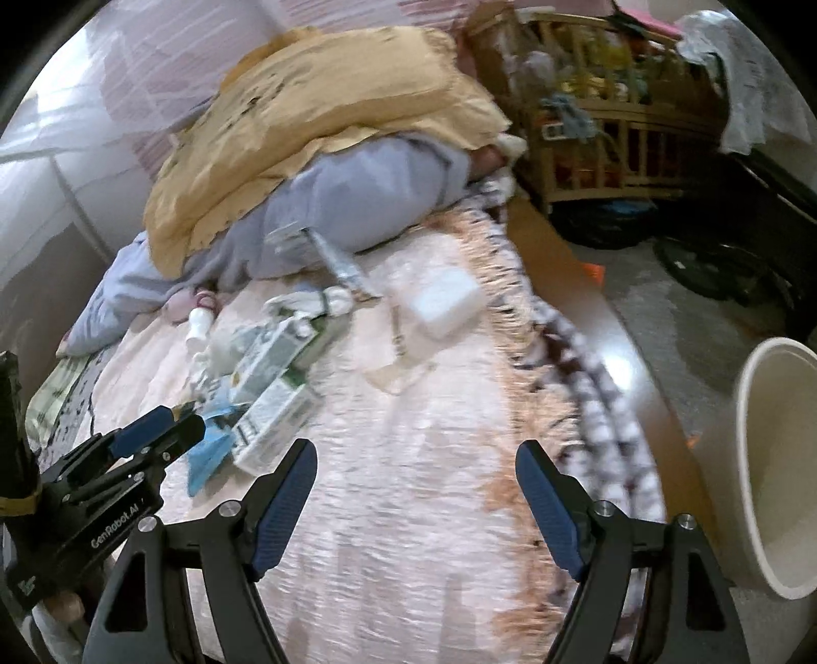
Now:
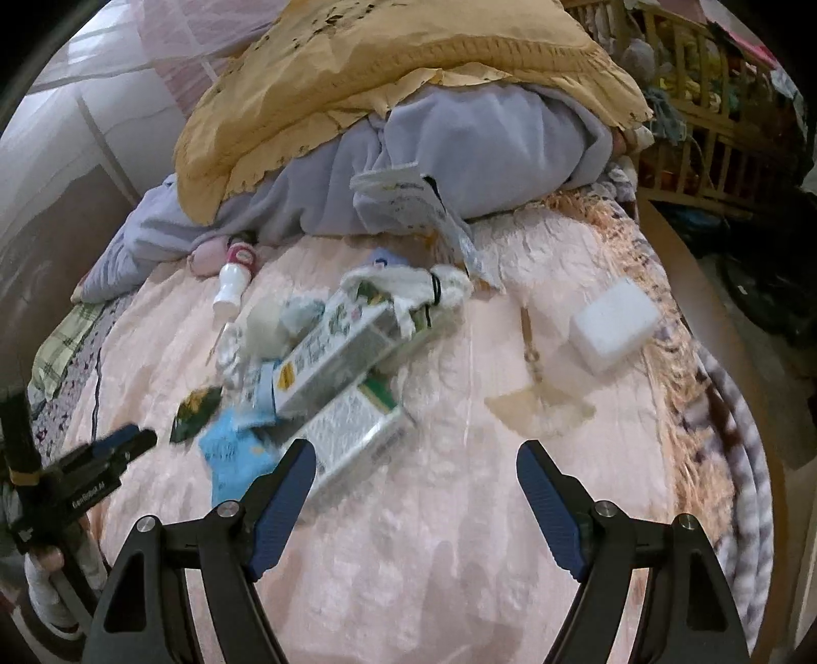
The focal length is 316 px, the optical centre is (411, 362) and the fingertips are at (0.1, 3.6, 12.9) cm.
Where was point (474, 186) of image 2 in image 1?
[356, 225]
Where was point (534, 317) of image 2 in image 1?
[402, 311]
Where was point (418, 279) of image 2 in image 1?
[312, 298]
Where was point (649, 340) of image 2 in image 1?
[484, 308]
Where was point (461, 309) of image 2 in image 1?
[351, 316]
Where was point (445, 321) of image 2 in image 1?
[340, 326]
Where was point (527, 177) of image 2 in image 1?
[398, 209]
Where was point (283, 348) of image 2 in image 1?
[236, 363]
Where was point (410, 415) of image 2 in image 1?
[315, 391]
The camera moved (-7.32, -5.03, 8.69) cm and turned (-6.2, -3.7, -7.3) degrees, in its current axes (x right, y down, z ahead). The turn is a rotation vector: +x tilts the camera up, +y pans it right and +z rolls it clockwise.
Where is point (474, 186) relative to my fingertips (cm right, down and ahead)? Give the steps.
Match in image 1: (356, 225)
Lens distortion: too large to triangulate
Estimated depth: about 23.8 cm
Right of the camera: about 5.4 cm
Down from the camera: about -15.2 cm
Offset = (right, down, depth) - fingertips = (5.4, -15.2, 23.8) - (0.1, 3.6, 12.9) = (5.3, -18.8, 10.9) cm
Between the fingers? no
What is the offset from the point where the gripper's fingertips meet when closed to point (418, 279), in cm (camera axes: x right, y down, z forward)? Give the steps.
Match in image 1: (312, 298)
Lens distortion: too large to triangulate
Estimated depth: about 20.8 cm
Right of the camera = (x - centre x) * depth / focal length = (418 - 411) * 20.8 / 316 = 0.5 cm
Down from the camera = (y - centre y) * depth / focal length = (279 - 362) * 20.8 / 316 = -5.5 cm
Offset = (right, down, depth) - fingertips = (0.5, -5.5, 20.8) - (0.1, 3.6, 12.9) = (0.4, -9.1, 7.9) cm
Between the fingers? no
